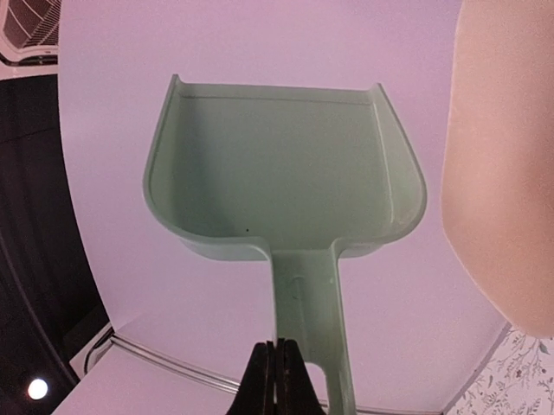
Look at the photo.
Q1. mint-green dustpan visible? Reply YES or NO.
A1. YES

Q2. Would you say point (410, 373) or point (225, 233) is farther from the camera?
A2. point (410, 373)

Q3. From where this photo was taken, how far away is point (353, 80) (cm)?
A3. 35.4

